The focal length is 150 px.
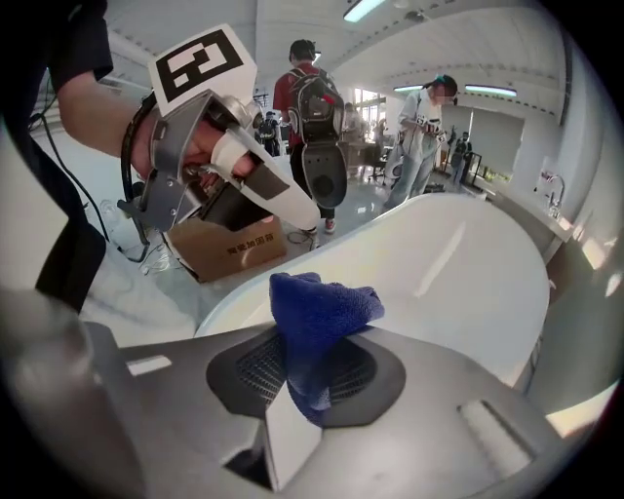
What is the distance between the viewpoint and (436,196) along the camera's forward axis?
22.13 inches

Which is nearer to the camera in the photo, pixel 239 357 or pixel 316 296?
pixel 239 357

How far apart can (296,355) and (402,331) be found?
776 millimetres

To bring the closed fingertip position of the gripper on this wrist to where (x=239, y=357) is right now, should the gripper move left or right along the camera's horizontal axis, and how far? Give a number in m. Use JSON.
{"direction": "left", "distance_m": 0.027}

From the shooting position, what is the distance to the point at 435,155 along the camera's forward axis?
986mm

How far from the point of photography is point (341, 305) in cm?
8.0

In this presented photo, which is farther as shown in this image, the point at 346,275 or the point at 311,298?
the point at 346,275

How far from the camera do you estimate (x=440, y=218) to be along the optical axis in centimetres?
55.4

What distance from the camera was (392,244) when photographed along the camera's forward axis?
0.590 metres

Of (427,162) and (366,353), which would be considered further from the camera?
(427,162)

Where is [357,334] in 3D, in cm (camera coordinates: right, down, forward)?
(2.5, 4.9, 7.3)

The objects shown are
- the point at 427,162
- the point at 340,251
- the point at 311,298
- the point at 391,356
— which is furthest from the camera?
the point at 427,162

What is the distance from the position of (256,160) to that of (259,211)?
0.057m

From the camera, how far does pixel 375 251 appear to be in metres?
0.570

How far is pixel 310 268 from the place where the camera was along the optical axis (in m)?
0.457

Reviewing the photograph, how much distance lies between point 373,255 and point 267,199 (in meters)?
0.554

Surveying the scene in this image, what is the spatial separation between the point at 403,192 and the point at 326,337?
1.644 meters

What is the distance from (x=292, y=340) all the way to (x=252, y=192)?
4.24 inches

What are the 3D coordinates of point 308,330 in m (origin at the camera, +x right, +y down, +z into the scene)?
(-0.002, 0.048, 0.078)

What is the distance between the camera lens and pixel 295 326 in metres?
0.080

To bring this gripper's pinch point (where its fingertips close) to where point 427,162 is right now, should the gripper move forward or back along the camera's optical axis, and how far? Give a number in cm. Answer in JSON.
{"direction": "forward", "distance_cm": 96.1}

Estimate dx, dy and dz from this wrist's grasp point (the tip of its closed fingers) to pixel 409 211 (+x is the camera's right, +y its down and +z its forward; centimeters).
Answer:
(43.1, -21.1, 44.9)

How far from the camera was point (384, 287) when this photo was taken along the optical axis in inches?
27.77

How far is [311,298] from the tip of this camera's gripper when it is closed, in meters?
0.037

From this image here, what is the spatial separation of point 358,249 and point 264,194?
46.6cm

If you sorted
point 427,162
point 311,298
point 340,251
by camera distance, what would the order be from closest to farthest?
point 311,298, point 340,251, point 427,162

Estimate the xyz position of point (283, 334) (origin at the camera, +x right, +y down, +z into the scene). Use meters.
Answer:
(-0.018, 0.055, 0.083)
